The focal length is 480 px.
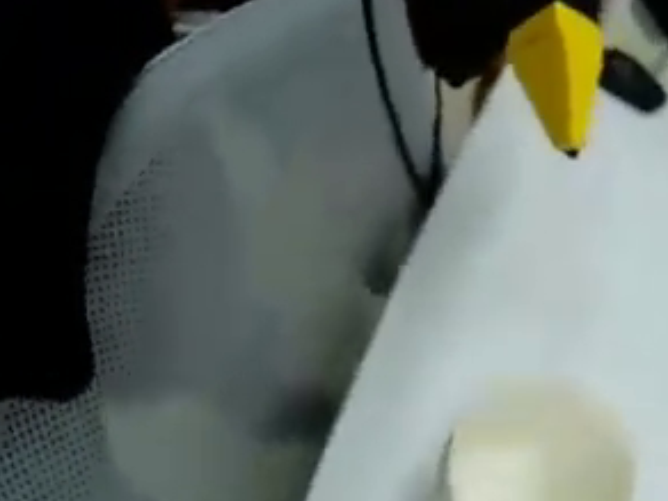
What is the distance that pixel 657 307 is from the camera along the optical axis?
0.934ft

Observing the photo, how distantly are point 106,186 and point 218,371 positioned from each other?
110 mm

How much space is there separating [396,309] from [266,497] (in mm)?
136

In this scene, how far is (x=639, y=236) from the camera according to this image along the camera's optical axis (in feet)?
1.054

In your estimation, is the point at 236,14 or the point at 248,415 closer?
the point at 236,14

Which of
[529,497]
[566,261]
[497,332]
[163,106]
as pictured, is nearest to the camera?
[529,497]

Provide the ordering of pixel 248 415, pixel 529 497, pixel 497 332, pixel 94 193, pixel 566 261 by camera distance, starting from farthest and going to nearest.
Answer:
pixel 566 261
pixel 497 332
pixel 248 415
pixel 94 193
pixel 529 497

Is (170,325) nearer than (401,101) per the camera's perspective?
Yes

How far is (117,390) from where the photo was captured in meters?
0.195

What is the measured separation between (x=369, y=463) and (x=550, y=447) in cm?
11.2

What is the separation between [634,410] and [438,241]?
0.558 feet

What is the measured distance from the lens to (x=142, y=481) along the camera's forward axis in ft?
0.647

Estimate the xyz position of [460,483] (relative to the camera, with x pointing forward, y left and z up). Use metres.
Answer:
(0.146, -0.041, -0.079)

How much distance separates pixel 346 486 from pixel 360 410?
43mm

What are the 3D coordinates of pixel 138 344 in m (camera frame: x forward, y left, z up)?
(0.206, 0.090, -0.037)

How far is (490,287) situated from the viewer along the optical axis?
0.298 metres

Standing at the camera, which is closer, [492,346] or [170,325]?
[170,325]

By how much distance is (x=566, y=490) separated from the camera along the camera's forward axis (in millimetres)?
143

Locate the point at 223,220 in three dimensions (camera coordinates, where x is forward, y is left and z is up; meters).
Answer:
(0.238, 0.055, 0.016)

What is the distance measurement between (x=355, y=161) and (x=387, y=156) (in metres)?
0.029

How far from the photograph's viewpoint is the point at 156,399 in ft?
0.694

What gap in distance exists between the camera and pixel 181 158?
0.216 metres

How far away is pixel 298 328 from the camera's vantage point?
281 mm
